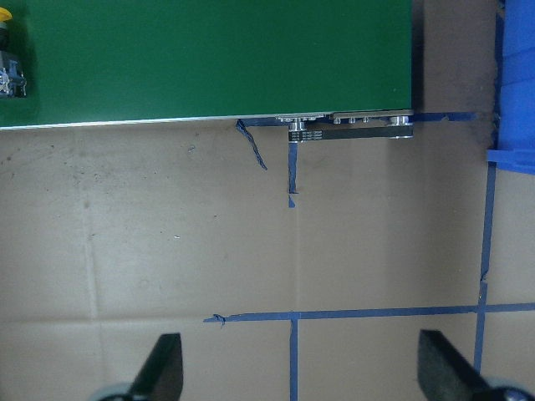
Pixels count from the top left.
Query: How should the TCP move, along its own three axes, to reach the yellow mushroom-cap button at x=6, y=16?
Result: Left: 258 millimetres, up: 206 millimetres, forward: 222 millimetres.
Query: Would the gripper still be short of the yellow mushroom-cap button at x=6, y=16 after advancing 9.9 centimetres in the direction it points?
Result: Yes.
